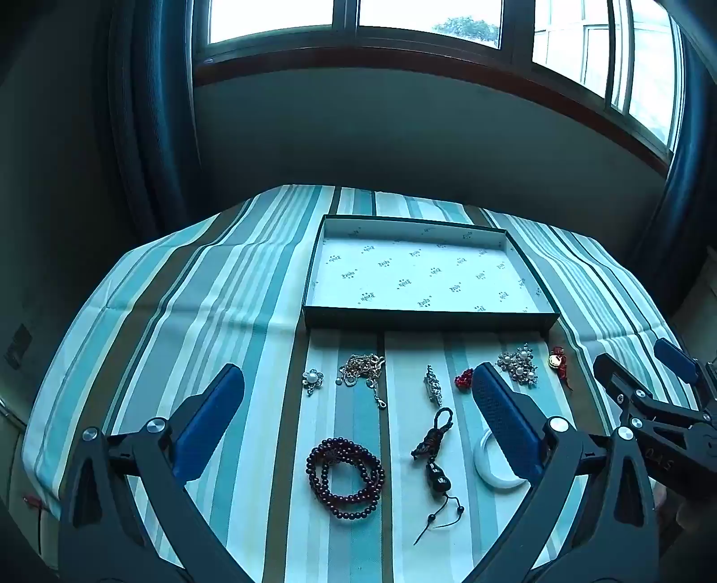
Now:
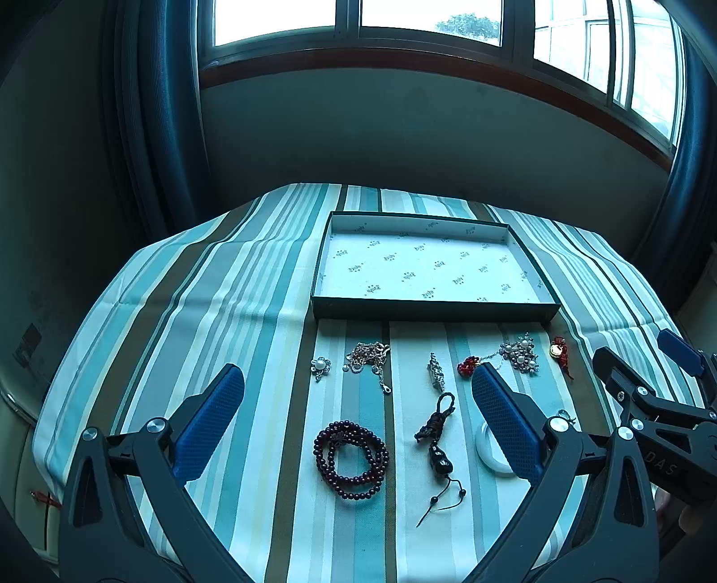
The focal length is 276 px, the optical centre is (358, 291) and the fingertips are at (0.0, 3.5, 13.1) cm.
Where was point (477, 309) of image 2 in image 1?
[474, 319]
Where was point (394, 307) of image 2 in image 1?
[389, 317]
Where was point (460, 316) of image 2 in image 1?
[458, 326]
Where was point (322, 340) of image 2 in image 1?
[314, 351]
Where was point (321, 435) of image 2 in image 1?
[314, 452]
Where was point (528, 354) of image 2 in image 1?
[526, 365]
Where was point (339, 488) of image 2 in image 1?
[333, 507]
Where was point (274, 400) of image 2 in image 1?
[265, 414]
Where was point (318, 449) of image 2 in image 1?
[311, 468]
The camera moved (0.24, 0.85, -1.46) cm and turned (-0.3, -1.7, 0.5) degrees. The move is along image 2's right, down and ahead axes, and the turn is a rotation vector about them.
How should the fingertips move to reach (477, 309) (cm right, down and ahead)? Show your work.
Same point in image 1: (474, 319)
Lens distortion: small
With the camera's turn undone = (474, 319) rotated by (0.3, 1.7, -0.5) degrees = (484, 317)
Disparity in y = 317 - 309 = 8 px, too small to triangulate
Depth by eye ≈ 30.9 cm
Right of the camera ≈ 14.2 cm
Down from the camera ≈ 2.1 cm
Offset = (right, down, depth) - fingertips = (14.2, 2.1, 30.9) - (0.0, 3.5, 13.1) = (14.2, -1.4, 17.8) cm
Is that point where the fingertips would close? no
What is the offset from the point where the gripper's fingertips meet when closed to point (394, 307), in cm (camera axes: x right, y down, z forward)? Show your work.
Same point in image 1: (389, 317)
Lens distortion: small
With the camera's turn undone = (389, 317) rotated by (0.3, 1.7, -0.5) degrees = (398, 315)
Disparity in y = 315 - 307 = 8 px, too small to triangulate
Depth by eye ≈ 31.0 cm
Right of the camera = (x - centre x) × depth / focal length = (394 - 358) × 31.0 / 276 = 4.0 cm
Down from the camera = (y - centre y) × depth / focal length = (307 - 291) × 31.0 / 276 = 1.8 cm
Offset = (right, down, depth) - fingertips = (4.0, 1.8, 31.0) - (0.0, 3.5, 13.1) = (4.0, -1.7, 17.9) cm
Is that point where the fingertips would close? no
